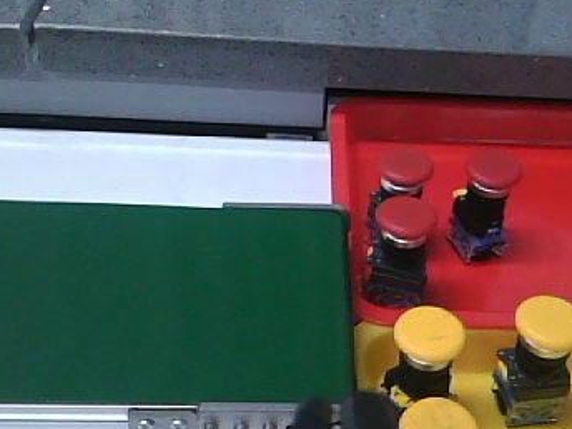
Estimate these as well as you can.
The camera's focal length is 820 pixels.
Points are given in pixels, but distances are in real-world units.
the spot at [376, 361] → the spot at [213, 40] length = 28 cm.
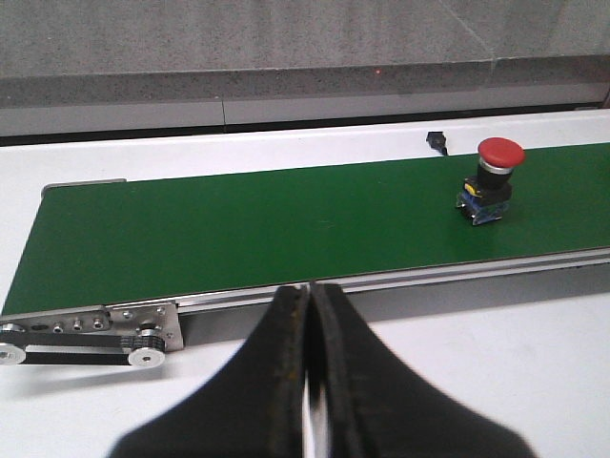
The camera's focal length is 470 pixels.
the spot at [384, 347] → the spot at [216, 408] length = 3 cm.
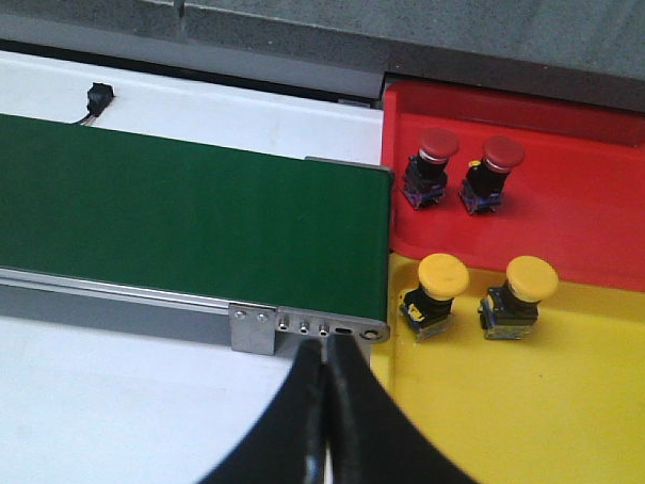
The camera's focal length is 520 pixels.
the spot at [316, 113] → the spot at [639, 45] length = 36 cm.
